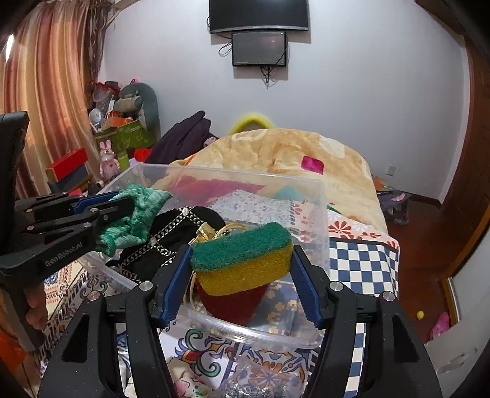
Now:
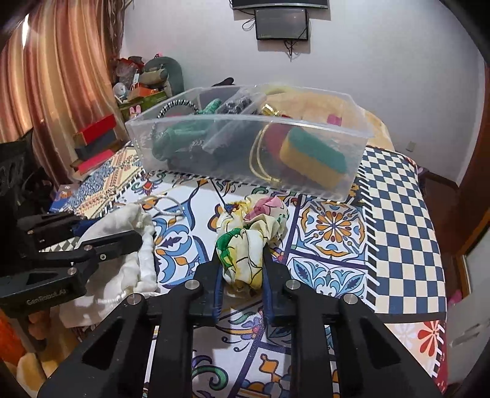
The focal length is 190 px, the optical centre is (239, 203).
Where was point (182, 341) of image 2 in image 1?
on the gripper
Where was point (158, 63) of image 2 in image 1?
[134, 89]
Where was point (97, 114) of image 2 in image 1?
[72, 142]
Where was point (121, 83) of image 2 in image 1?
[97, 109]
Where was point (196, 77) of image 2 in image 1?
[171, 105]
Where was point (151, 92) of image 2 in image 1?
[125, 122]
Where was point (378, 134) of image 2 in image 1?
[358, 174]
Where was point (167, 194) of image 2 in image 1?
hidden
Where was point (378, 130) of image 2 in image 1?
[358, 168]
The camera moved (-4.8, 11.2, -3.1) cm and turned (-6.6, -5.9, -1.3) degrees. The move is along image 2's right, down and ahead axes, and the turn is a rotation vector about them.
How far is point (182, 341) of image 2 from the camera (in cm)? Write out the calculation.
In image 1: it moves with the camera, so can't triangulate
Estimated depth ≈ 4.8 cm
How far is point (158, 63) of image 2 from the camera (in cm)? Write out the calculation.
In image 1: (134, 89)
Lens distortion: too large to triangulate
Estimated depth ≈ 132.6 cm
